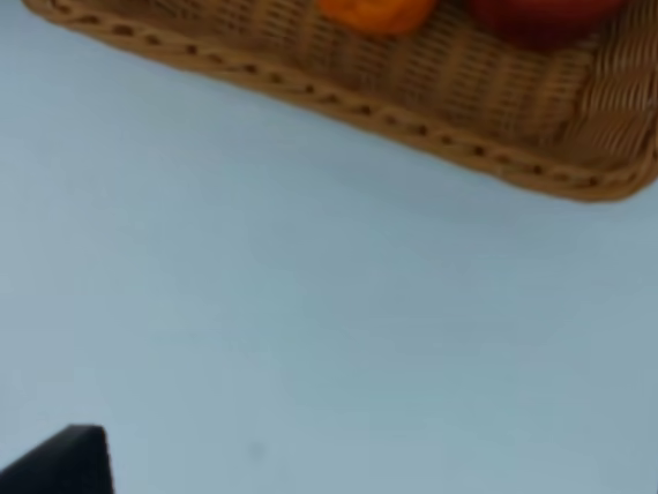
| gripper translation to the red apple at (532, 23) (mm; positive means right and down and forward) | [71, -61, 241] |
| gripper translation to the light orange-brown basket at (583, 121) (mm; positive means right and down and forward) | [101, -16, 245] |
